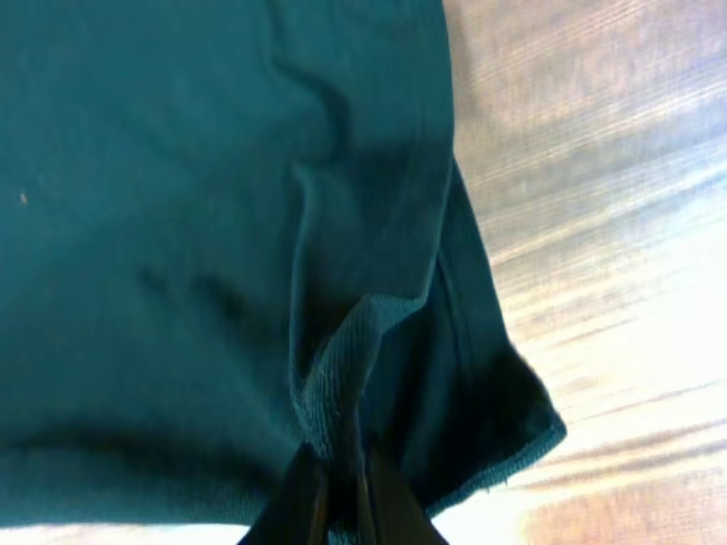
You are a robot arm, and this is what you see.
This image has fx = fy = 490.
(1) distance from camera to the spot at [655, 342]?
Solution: 25.1 centimetres
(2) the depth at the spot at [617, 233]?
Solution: 24.2 centimetres
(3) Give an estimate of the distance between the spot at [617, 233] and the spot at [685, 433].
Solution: 11.3 centimetres
